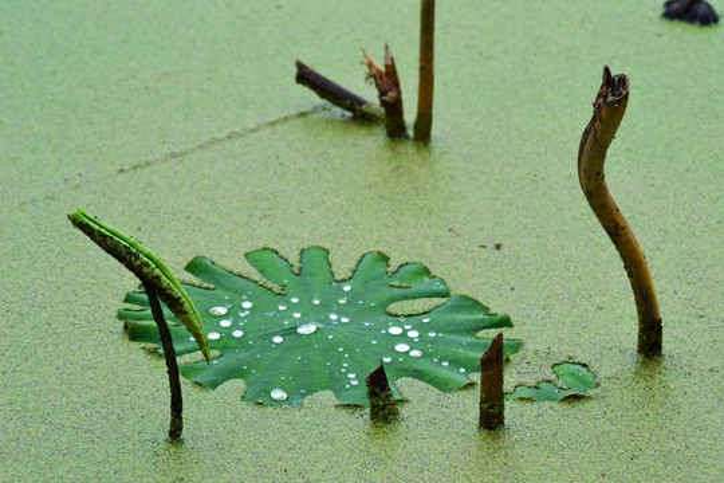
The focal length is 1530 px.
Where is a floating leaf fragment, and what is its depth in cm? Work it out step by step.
Position in the image: (557, 393)
Edges: (506, 397), (593, 376)
Size in pixels = sqrt((593 - 506)^2 + (397 - 376)^2) = 89 px
Real size ≈ 5.6 cm
Depth = focal length * real size / size in pixels = 1530 * 5.6 / 89 = 96.3 cm
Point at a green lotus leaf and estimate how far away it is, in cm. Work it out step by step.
Position in the image: (323, 328)
Edges: (118, 315), (516, 344)
Size in pixels = sqrt((516 - 118)^2 + (344 - 315)^2) = 399 px
Real size ≈ 26.4 cm
Depth = focal length * real size / size in pixels = 1530 * 26.4 / 399 = 101.2 cm
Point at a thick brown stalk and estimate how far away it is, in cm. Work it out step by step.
Position in the image: (610, 211)
Edges: (605, 66), (648, 356)
Size in pixels = sqrt((648 - 605)^2 + (356 - 66)^2) = 293 px
Real size ≈ 17.5 cm
Depth = focal length * real size / size in pixels = 1530 * 17.5 / 293 = 91.4 cm
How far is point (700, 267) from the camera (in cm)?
107.6
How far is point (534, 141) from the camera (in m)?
1.27
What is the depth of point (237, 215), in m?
1.15
